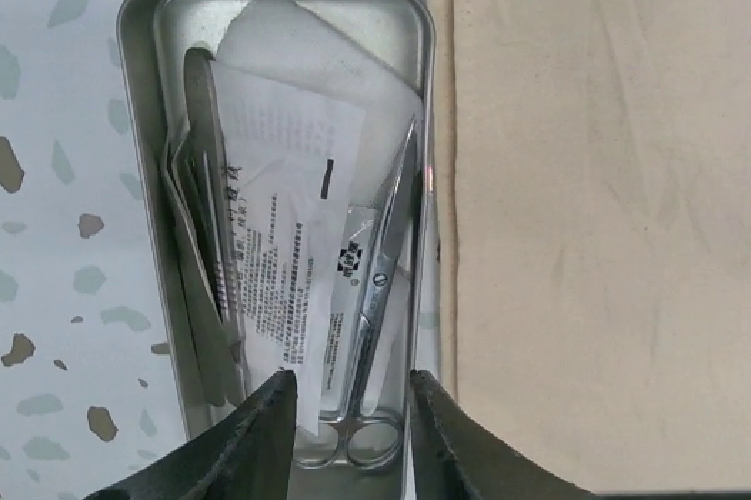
Prompt: Relative to my gripper, is the plain beige cloth at (637,105) on the left or the right?
Response: right

Prompt: How far does the arm still need to advance before the fingertips are even with the plain beige cloth at (637,105)? (Unit: m)
Response: 0.087 metres

